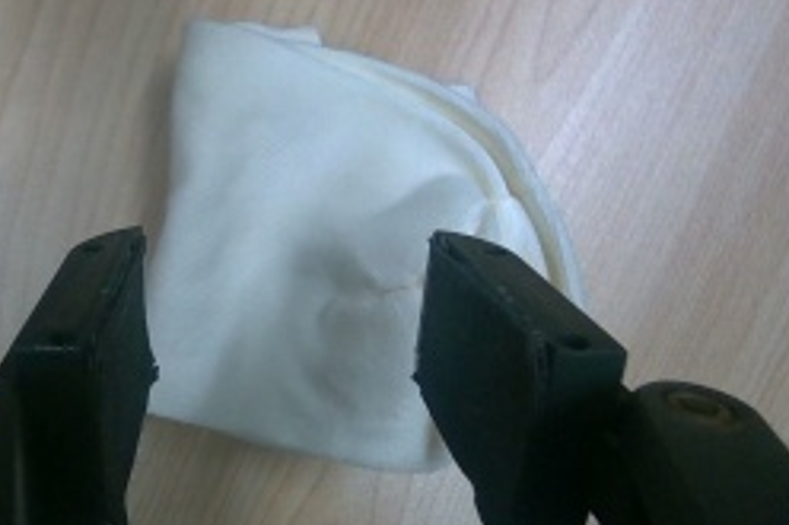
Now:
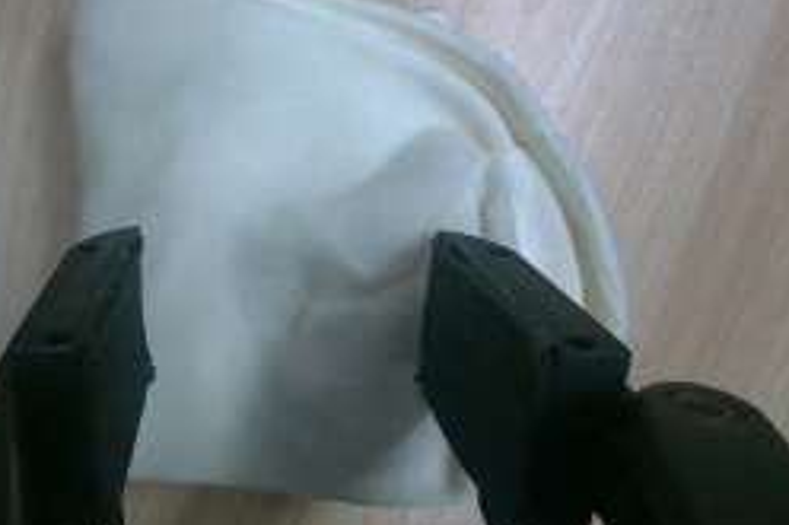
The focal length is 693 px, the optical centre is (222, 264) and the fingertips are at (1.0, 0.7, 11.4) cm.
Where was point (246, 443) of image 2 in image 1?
[281, 405]
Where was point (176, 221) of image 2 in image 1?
[237, 223]
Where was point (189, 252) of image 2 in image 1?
[243, 249]
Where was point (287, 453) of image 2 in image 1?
[315, 415]
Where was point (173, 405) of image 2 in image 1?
[214, 375]
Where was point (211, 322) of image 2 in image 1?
[254, 306]
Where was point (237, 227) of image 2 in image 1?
[283, 233]
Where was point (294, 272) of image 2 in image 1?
[323, 271]
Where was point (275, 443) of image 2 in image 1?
[305, 407]
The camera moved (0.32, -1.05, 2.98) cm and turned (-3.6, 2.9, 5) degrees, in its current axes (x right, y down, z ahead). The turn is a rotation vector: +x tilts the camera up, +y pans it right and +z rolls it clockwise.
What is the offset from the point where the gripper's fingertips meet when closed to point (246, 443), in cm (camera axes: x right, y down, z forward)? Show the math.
Match in image 1: (281, 405)
Lens distortion: small
Without the rotation = (281, 405) rotated by (3.6, -2.9, -5) degrees = (255, 356)
Shift in y = 356 - 443 = -87 px
Pixels from centre = 356 - 264 = 92 px
Depth = (focal length × move down - pixels from centre × move ahead) / shift = (693 × (-1.05) - 92 × 2.98) / (-87) = (-727.65 - 274.16) / (-87) = -1001.81 / (-87) = 11.5 cm
Right of the camera = (x - centre x) × depth / focal length = (246 - 222) × 11.5 / 693 = 0.4 cm
Down from the camera = (y - centre y) × depth / focal length = (443 - 264) × 11.5 / 693 = 3.0 cm
Offset = (right, down, depth) - fingertips = (0.4, 3.0, 11.5) - (1.0, 0.7, 11.4) = (-0.6, 2.3, 0.1) cm
Between the fingers? no
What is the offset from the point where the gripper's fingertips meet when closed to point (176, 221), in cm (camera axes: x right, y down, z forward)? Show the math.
Match in image 1: (237, 223)
Lens distortion: small
Without the rotation = (237, 223) rotated by (3.6, -2.9, -5) degrees = (196, 179)
Shift in y = 179 - 221 = -42 px
Pixels from centre = 179 - 264 = -85 px
Depth = (focal length × move down - pixels from centre × move ahead) / shift = (693 × (-1.05) - (-85) × 2.98) / (-42) = (-727.65 - (-253.3)) / (-42) = -474.35 / (-42) = 11.3 cm
Right of the camera = (x - centre x) × depth / focal length = (176 - 222) × 11.3 / 693 = -0.8 cm
Down from the camera = (y - centre y) × depth / focal length = (221 - 264) × 11.3 / 693 = -0.7 cm
Offset = (right, down, depth) - fingertips = (-0.8, -0.7, 11.3) - (1.0, 0.7, 11.4) = (-1.8, -1.4, -0.1) cm
Between the fingers? maybe
